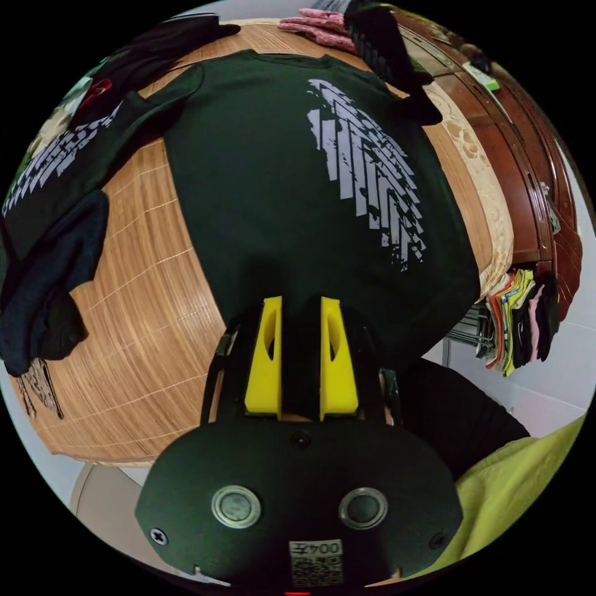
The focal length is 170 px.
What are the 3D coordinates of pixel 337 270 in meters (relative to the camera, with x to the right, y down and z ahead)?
(0.055, -0.052, 0.255)

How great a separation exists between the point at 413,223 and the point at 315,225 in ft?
0.728

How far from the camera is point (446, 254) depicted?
328mm

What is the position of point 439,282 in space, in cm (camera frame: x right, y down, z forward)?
(31.8, -5.1, 32.4)

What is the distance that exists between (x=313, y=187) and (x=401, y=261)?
20.4 centimetres

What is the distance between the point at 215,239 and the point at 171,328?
13.4cm

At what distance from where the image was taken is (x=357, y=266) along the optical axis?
265 millimetres

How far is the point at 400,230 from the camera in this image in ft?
0.924

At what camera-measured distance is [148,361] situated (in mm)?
192

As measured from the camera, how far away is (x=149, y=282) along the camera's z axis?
18.5cm

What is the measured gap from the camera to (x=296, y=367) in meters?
0.251

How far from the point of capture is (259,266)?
0.224 meters

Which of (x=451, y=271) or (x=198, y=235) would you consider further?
(x=451, y=271)

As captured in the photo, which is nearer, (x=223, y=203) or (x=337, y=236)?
(x=223, y=203)

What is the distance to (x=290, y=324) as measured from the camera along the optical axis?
243 mm

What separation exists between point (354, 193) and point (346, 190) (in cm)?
1.6

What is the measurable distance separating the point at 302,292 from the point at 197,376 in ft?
0.641

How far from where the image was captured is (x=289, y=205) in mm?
226

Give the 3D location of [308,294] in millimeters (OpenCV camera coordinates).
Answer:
(11, -14, 246)

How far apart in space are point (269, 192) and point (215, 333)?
0.212 meters

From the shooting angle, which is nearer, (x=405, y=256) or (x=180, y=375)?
(x=180, y=375)
